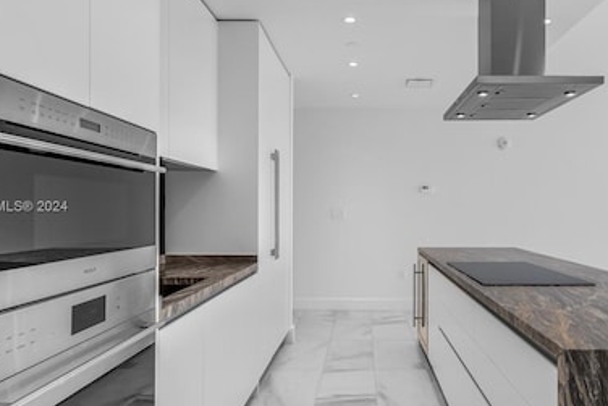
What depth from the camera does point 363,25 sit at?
3498 millimetres

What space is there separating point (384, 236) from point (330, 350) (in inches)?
85.9

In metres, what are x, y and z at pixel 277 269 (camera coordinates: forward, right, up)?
(4.23, -0.20, -0.55)

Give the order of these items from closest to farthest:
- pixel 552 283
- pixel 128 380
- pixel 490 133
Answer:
pixel 128 380, pixel 552 283, pixel 490 133

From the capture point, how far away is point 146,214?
168cm

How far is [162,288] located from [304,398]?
1307 mm

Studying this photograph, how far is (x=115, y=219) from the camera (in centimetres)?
148

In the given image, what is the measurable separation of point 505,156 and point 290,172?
9.67ft

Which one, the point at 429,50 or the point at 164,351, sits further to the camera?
the point at 429,50

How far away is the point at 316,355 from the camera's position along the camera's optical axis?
4472 mm

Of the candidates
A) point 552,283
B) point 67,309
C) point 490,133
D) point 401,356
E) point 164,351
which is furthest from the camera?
point 490,133

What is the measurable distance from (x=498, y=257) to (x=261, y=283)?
5.55ft

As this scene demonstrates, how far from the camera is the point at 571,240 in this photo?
19.4ft

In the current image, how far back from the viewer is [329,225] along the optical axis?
6.55 m

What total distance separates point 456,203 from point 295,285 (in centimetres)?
234

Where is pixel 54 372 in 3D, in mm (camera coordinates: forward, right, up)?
(1208, -542, -377)

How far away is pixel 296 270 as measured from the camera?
6.58 metres

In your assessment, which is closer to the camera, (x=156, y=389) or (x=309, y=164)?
(x=156, y=389)

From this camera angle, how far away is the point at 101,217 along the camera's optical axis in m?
1.40

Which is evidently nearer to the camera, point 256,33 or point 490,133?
point 256,33

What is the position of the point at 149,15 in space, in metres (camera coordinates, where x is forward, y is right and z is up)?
(1.70, -0.48, 0.59)

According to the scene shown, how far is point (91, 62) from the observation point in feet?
4.47

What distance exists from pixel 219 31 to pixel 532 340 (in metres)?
2.99
